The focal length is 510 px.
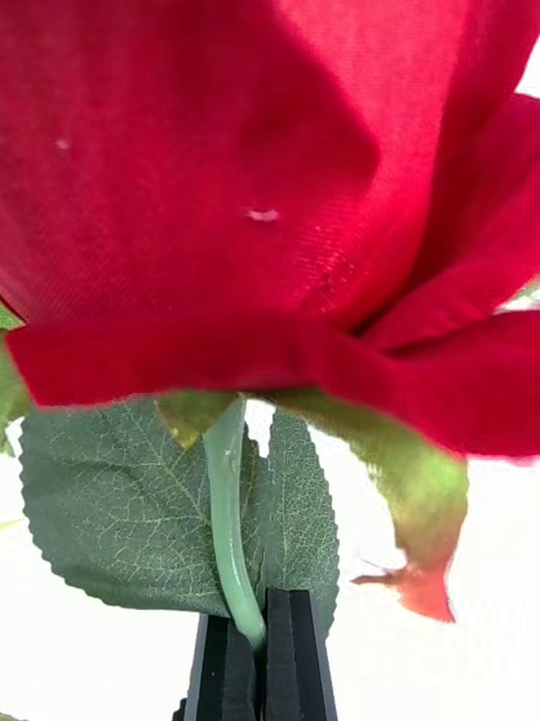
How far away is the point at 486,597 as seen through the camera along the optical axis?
32.6 centimetres

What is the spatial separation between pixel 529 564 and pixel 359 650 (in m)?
0.120

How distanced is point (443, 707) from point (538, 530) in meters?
0.125

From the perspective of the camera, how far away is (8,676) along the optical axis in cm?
27.6

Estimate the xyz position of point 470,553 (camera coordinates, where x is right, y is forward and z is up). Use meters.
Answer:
(0.126, 0.324, -0.121)

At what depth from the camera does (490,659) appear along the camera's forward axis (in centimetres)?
32.6

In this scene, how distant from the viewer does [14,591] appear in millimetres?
277

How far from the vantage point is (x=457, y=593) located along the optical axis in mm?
322

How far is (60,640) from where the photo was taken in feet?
0.924

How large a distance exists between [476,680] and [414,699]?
4.2cm

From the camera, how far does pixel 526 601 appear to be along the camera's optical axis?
326 millimetres

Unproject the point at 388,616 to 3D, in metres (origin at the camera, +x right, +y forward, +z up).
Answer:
(0.072, 0.314, -0.157)

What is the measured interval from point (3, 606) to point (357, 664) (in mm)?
209

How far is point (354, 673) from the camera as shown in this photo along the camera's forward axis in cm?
30.9

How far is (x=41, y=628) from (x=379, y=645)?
198 millimetres

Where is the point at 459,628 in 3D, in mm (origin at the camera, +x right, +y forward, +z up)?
(119, 323, -168)

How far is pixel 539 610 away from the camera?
0.324 metres

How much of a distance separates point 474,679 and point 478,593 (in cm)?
5.4
